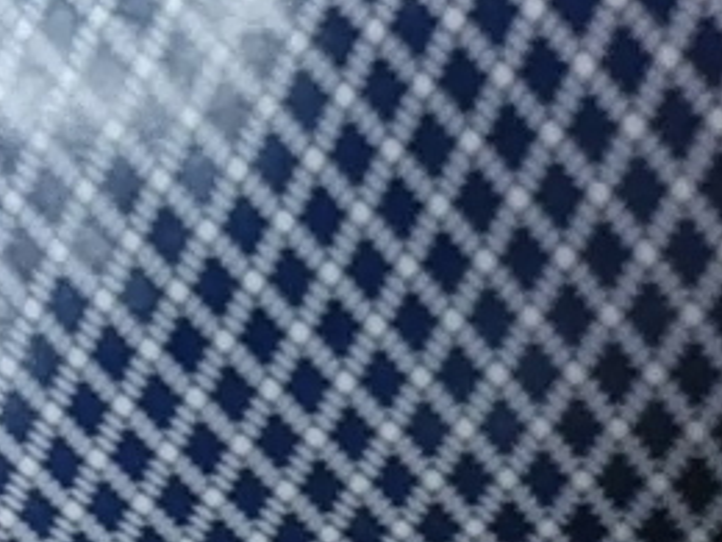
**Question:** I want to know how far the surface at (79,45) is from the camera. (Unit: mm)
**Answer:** approx. 44 mm

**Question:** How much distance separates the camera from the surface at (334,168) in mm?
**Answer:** approx. 47 mm

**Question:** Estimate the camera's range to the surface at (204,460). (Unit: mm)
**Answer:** approx. 51 mm

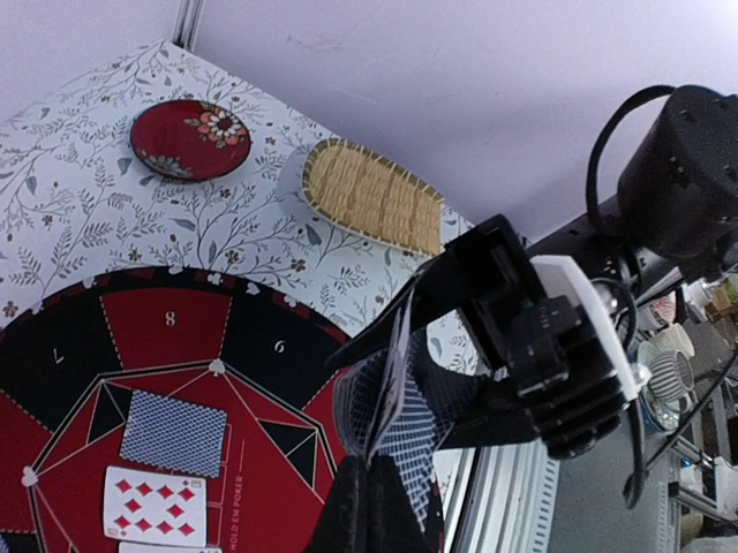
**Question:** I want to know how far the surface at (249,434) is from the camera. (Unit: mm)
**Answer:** approx. 316 mm

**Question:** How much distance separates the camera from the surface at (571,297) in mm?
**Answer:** approx. 110 mm

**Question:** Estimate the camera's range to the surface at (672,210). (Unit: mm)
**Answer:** approx. 123 mm

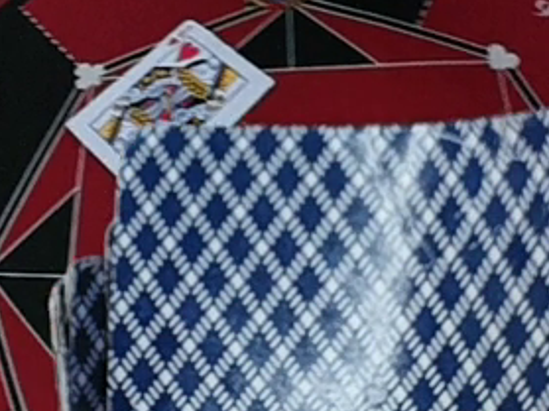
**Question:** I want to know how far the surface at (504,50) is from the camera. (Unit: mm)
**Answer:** approx. 315 mm

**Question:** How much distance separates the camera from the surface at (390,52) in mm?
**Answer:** approx. 319 mm

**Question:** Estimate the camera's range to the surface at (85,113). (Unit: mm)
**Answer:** approx. 317 mm

